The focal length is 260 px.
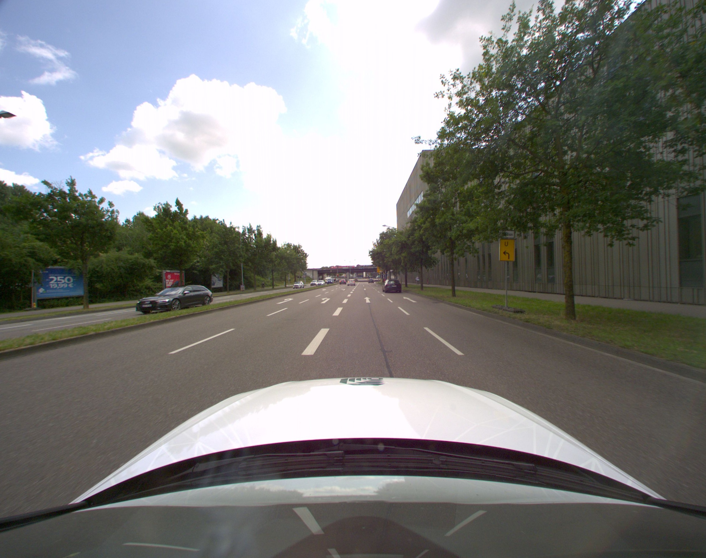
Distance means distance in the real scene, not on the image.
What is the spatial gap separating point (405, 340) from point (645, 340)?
4.93 meters

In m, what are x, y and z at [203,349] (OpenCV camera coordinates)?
(-3.42, 1.56, 5.82)

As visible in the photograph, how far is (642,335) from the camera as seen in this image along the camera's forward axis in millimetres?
5977

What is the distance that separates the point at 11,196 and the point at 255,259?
32735 mm

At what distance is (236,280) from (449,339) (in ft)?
179

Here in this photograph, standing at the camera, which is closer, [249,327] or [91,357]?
[91,357]

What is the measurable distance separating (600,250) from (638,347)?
42.2ft

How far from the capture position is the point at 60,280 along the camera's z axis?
24.4m

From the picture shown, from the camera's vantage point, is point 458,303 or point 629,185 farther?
point 458,303

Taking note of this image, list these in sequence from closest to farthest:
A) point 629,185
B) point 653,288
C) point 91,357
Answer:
point 91,357 → point 629,185 → point 653,288

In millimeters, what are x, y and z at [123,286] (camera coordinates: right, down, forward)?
(-27416, 1059, 30926)

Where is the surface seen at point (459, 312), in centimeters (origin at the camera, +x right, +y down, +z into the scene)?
(435, 151, 1138)

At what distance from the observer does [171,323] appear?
30.8 feet

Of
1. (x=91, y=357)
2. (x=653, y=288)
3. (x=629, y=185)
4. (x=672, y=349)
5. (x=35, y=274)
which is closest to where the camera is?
(x=672, y=349)

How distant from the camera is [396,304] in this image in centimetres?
1532

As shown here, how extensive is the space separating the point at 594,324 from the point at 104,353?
40.1 feet

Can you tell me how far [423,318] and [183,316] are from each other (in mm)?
9466

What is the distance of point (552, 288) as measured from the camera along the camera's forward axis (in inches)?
721

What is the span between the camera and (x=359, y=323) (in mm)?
8885

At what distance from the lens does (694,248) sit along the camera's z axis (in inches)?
429

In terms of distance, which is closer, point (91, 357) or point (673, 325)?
point (91, 357)

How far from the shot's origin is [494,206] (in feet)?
33.8

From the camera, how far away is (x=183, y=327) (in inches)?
343
